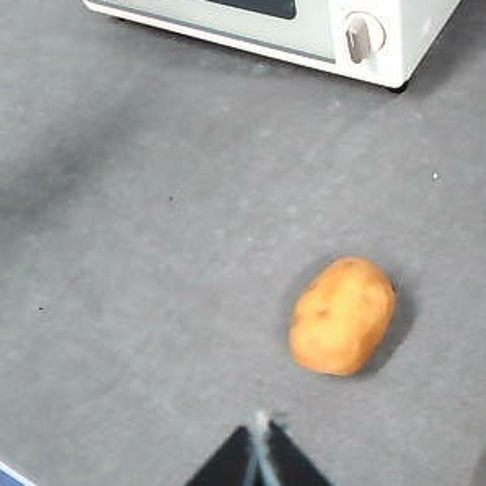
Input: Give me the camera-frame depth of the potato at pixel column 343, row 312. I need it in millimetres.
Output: It's 483 mm away.
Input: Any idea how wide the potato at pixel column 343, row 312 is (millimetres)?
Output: The potato at pixel column 343, row 312: about 60 mm.
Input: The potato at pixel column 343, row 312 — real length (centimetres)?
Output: I'd say 8.5 cm.
